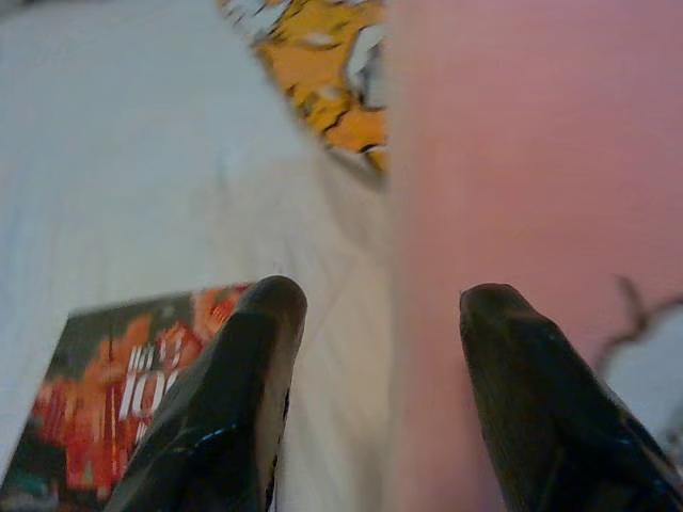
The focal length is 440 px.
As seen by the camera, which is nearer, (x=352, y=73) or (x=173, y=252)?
(x=173, y=252)

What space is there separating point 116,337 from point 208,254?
8.6 centimetres

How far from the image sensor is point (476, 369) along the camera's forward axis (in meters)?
0.09

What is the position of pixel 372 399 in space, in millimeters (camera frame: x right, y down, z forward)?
(16, 79, 244)

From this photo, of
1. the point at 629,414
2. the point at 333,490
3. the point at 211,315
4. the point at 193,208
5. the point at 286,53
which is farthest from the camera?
the point at 286,53

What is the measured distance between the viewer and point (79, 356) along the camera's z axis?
11.14 inches

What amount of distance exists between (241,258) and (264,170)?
0.10 meters

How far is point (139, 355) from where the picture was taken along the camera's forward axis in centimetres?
27.7

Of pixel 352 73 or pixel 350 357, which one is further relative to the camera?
pixel 352 73

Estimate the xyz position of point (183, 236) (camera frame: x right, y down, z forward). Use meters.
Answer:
(-0.130, -0.018, 0.351)

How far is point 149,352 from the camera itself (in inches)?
10.93

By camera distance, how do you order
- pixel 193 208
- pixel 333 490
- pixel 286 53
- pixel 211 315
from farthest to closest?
pixel 286 53 → pixel 193 208 → pixel 211 315 → pixel 333 490

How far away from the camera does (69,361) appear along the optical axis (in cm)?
28.2

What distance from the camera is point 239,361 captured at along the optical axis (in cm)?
6.6

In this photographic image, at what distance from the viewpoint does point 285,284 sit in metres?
0.10

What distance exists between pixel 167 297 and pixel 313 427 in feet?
0.47

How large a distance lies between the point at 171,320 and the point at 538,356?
0.27 metres

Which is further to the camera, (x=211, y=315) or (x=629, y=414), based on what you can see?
(x=211, y=315)

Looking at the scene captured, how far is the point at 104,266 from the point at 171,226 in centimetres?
5.9

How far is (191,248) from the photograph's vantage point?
0.34 m

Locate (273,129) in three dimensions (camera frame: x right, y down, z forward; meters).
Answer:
(-0.070, -0.128, 0.431)

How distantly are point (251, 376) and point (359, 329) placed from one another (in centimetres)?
21.8

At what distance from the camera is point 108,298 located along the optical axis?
0.32m
